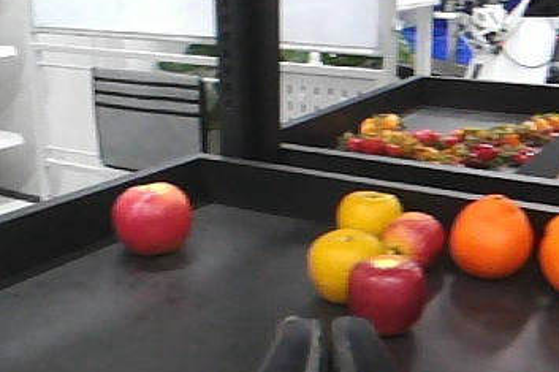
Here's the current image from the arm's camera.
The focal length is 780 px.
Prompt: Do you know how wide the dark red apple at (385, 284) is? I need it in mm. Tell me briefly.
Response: 76 mm

